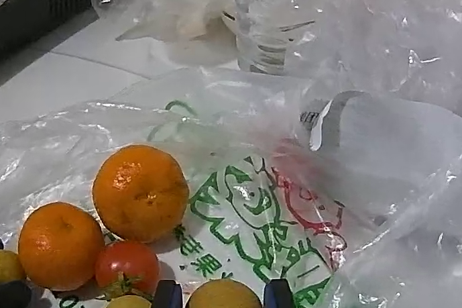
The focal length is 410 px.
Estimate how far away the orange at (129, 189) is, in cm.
18.8
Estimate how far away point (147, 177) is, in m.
0.18
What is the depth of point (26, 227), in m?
0.17
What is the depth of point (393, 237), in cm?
14.1
